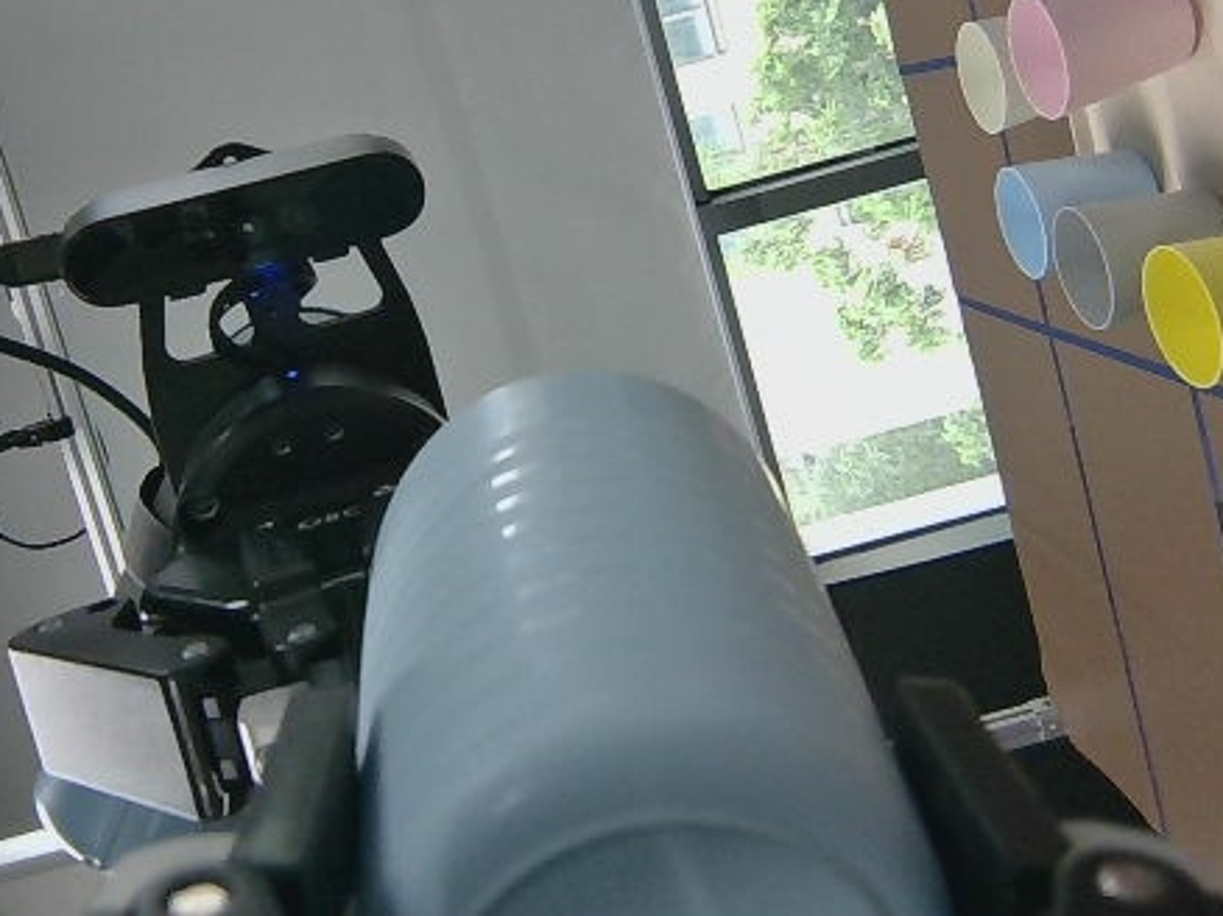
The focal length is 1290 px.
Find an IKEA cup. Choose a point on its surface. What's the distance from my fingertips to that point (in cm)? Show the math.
Where the fingertips would meet: at (626, 756), depth ≈ 16.0 cm
IKEA cup: at (1034, 194), depth ≈ 85.1 cm
Ahead = object depth - fingertip depth = 85.1 - 16.0 = 69.1 cm
Right of the fingertips ≈ 31.6 cm
Down from the fingertips ≈ -11.1 cm
Straight-line distance = sqrt(ahead^2 + right^2 + down^2) = sqrt(69.1^2 + 31.6^2 + (-11.1)^2) = 76.8 cm
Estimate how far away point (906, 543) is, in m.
1.948
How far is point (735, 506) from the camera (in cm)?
14.9
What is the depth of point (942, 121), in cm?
124.4
